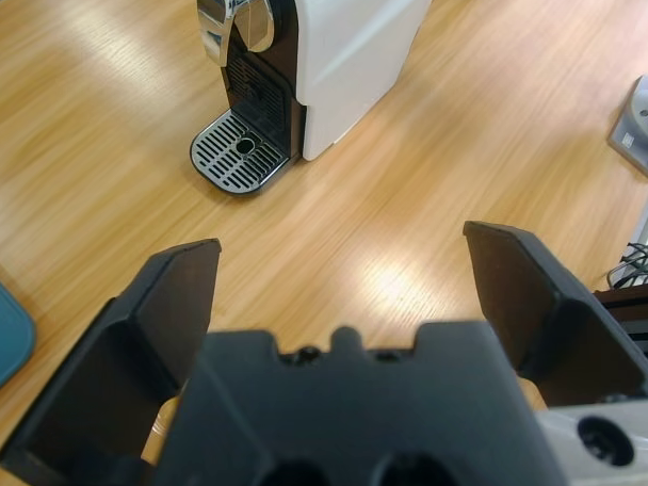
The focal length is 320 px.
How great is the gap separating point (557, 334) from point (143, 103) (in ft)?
1.391

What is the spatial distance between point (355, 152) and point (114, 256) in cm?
27.8

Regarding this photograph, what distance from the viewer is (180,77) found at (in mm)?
380

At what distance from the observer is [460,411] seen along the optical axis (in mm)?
42

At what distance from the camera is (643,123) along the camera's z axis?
17.61 inches

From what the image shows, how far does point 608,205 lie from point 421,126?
0.279m

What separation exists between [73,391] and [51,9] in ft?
1.712

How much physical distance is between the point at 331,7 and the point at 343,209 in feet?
0.622

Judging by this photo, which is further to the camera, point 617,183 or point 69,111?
point 617,183

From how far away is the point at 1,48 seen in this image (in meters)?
0.359

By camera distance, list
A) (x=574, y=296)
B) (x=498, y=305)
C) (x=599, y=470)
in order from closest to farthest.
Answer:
(x=599, y=470) → (x=574, y=296) → (x=498, y=305)

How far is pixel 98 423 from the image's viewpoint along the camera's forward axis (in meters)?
0.066

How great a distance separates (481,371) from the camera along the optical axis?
4.7 centimetres

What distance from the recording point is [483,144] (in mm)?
416

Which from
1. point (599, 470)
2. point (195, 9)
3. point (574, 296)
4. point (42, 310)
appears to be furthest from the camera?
point (195, 9)

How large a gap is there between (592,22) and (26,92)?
0.832m

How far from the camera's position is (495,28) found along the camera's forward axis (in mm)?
487

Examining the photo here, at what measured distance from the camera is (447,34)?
0.466m

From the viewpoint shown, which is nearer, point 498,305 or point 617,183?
point 498,305

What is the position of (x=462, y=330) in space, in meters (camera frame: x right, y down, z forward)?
(0.024, 0.015, 0.054)

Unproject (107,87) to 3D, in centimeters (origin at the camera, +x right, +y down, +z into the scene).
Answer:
(-23.8, -17.0, 36.3)

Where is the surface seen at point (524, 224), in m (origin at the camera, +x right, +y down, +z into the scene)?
(0.250, -0.023, 0.387)

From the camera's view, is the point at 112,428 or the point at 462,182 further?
the point at 462,182
